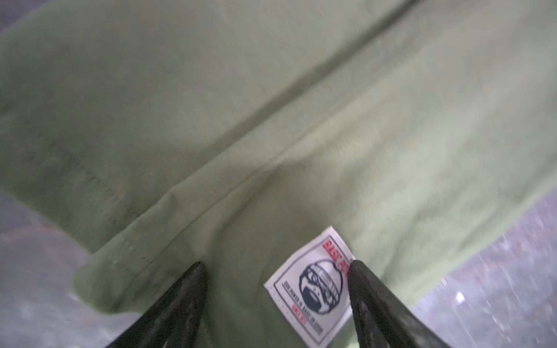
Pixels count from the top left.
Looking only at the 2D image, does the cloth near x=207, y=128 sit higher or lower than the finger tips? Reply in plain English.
In the 2D image, the cloth near x=207, y=128 appears higher than the finger tips.
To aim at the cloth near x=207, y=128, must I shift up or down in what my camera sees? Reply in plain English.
That's a move up.
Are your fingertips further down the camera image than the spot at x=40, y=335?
No.
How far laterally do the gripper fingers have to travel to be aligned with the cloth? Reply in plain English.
Should be 3.1 centimetres left.
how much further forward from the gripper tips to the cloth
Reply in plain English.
Approx. 2.7 centimetres.
